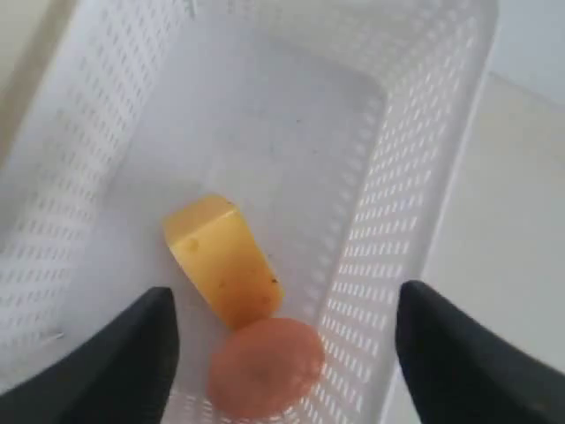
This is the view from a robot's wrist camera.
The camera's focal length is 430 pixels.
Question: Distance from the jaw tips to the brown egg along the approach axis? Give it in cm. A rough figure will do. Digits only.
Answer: 5

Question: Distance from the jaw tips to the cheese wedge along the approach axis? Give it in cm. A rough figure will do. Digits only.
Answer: 7

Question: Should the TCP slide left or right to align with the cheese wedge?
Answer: left

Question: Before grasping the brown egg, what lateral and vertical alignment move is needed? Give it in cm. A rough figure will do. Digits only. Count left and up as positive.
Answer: +1, -6

